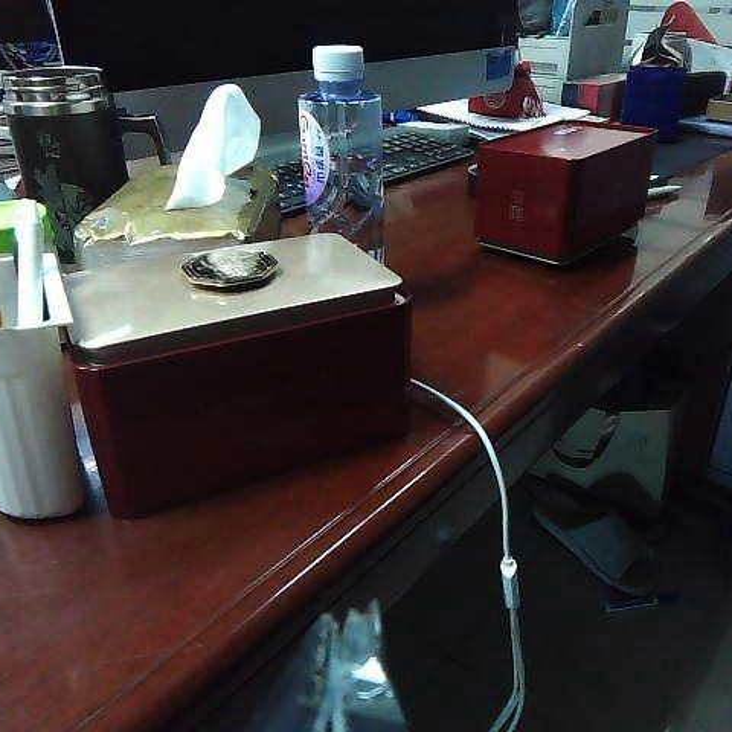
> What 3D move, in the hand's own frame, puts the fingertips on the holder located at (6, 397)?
Left 0.158 metres, down 0.082 metres, forward 0.175 metres
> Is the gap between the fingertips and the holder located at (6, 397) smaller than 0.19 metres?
No
